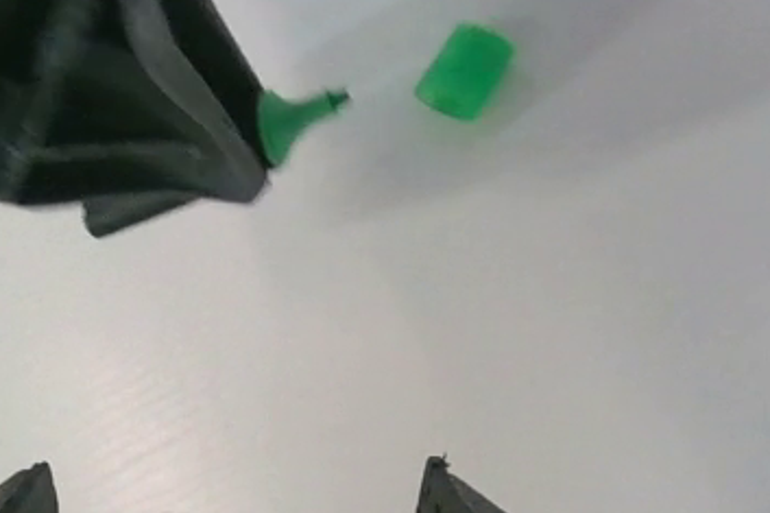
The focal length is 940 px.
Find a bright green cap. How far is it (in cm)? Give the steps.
Location: (465, 70)
Endpoints: (440, 112), (494, 32)
Size in pixels = √((494 - 440)² + (112 - 32)²) = 97 px
True size ≈ 3.4 cm
Distance from the camera = focal length × true size / size in pixels = 940 × 3.4 / 97 = 32.9 cm
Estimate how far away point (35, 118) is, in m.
0.218
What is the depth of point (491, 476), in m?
0.312
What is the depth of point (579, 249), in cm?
31.9
